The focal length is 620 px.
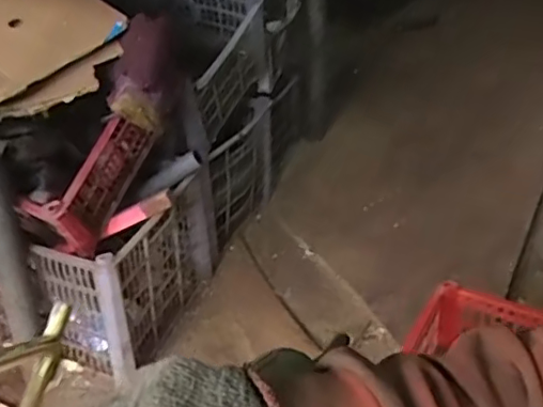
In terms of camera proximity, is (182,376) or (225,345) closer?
(182,376)

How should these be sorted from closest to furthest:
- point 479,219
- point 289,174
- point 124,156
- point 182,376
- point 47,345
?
point 182,376
point 47,345
point 124,156
point 479,219
point 289,174

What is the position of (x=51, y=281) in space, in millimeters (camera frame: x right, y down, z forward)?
(-322, 115, 895)

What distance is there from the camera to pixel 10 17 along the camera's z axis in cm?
91.2

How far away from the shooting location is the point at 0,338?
1024 millimetres

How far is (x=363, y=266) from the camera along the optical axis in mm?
1414

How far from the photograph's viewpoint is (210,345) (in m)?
1.036

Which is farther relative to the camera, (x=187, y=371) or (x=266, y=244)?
(x=266, y=244)

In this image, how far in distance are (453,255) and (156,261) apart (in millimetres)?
656

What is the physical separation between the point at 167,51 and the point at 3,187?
317mm

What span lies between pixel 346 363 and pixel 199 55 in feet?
3.597

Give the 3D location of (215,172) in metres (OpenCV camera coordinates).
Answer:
(-0.105, -0.058, 1.153)

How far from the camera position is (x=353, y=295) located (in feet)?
3.649

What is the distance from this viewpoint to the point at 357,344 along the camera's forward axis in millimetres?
1064

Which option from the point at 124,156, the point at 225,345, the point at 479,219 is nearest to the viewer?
the point at 124,156

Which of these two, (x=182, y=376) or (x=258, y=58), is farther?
(x=258, y=58)

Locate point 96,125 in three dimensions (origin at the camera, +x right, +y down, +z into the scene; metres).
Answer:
(-0.261, -0.116, 0.902)

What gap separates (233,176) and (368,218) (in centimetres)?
34.4

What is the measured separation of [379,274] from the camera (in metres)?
1.412

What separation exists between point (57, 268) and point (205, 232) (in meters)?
0.331

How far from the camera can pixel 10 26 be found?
90.9 centimetres

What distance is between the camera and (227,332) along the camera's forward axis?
3.480 feet

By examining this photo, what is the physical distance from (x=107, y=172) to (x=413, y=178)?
0.951 m
